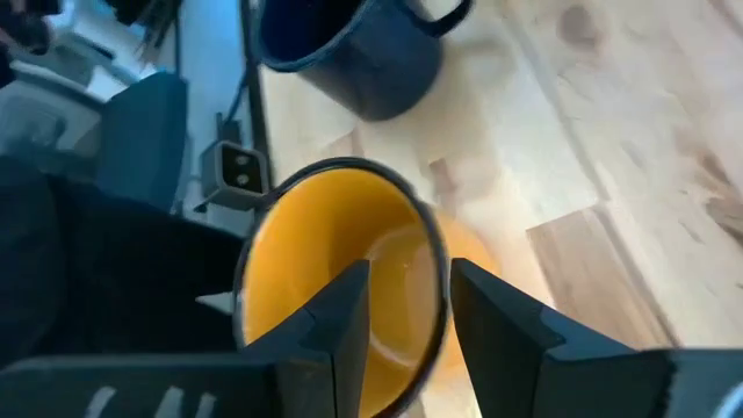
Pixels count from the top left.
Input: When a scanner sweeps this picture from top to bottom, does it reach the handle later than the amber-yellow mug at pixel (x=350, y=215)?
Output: No.
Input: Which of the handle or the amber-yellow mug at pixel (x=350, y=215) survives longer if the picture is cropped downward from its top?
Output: The amber-yellow mug.
